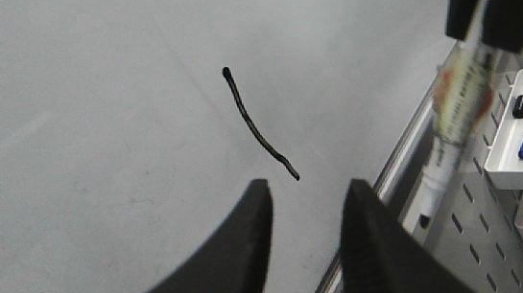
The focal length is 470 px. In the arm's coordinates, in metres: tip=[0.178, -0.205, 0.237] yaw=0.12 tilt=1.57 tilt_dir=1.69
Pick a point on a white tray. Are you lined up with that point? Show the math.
White tray: at (511, 173)
Spot straight below the gripper: (336, 254)
Error right in the image ~ 0.083 m
Error up in the image ~ 0.331 m
Image right, in the arm's axes = (cos(yaw), sin(yaw)) = (cos(0.12), sin(0.12)) = (0.993, 0.120)
Image up, in the arm's axes = (-sin(yaw), cos(yaw)) = (-0.120, 0.993)
Move = error right * image right + error up * image up = 0.083 * (0.993, 0.120) + 0.331 * (-0.120, 0.993) = (0.043, 0.339) m
Target = tip + move = (0.178, -0.205) + (0.043, 0.339) = (0.221, 0.134) m
Length of the move = sqrt(0.043**2 + 0.339**2) = 0.342 m
Lined up (within 0.02 m)? 0.342 >= 0.02, so no
